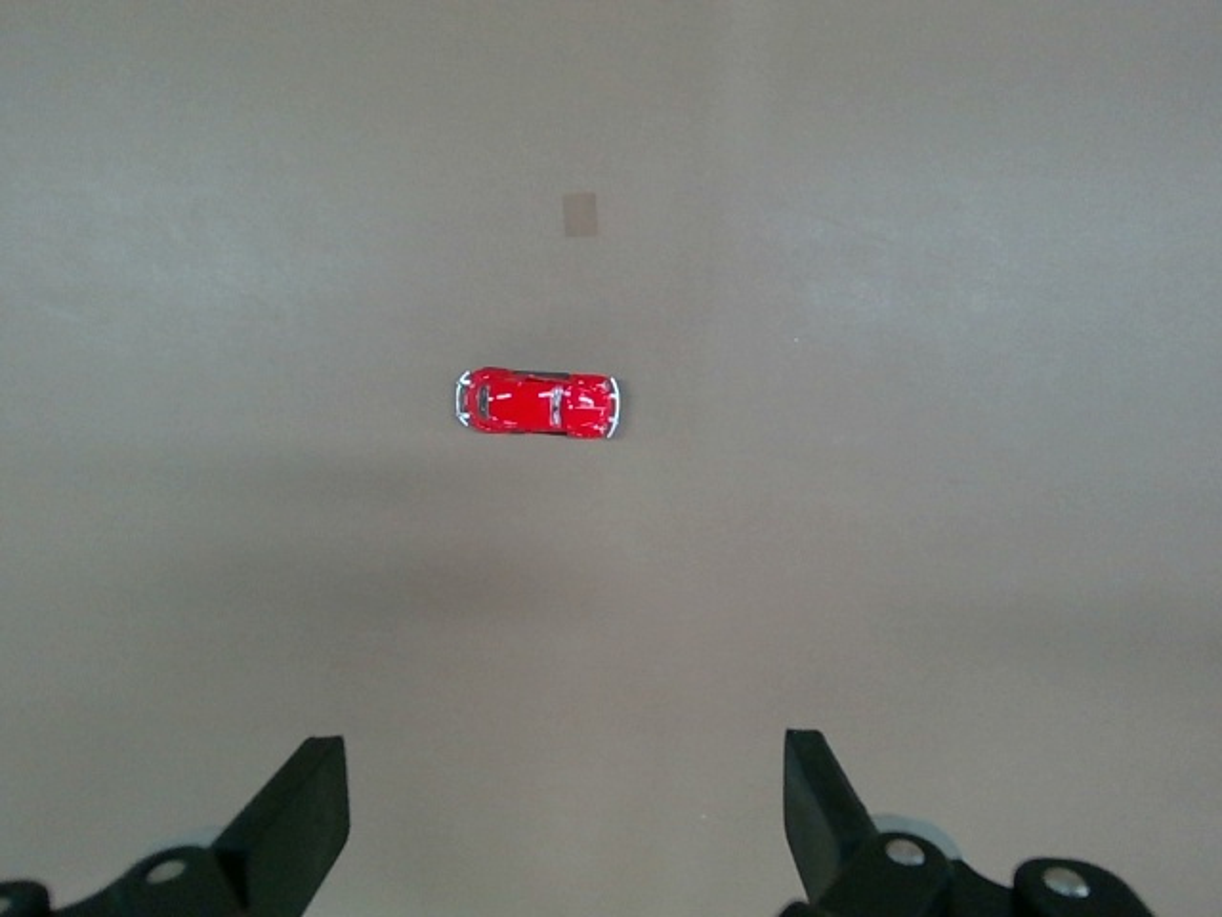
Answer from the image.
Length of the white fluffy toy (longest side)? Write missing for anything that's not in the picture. missing
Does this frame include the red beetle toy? yes
